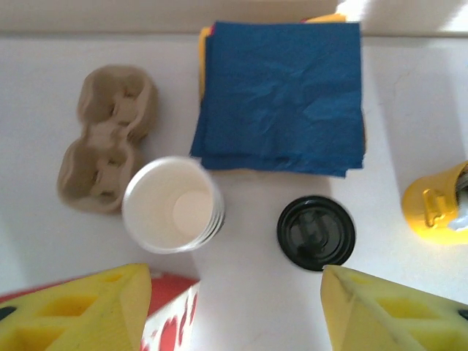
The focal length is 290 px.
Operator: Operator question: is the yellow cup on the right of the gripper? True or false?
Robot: true
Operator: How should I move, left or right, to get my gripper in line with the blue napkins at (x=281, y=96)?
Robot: right
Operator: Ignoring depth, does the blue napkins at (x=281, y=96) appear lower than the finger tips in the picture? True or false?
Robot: false
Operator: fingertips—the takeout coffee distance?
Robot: 278 millimetres
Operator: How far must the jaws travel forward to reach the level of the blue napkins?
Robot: 315 millimetres
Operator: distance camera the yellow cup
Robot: 297 millimetres
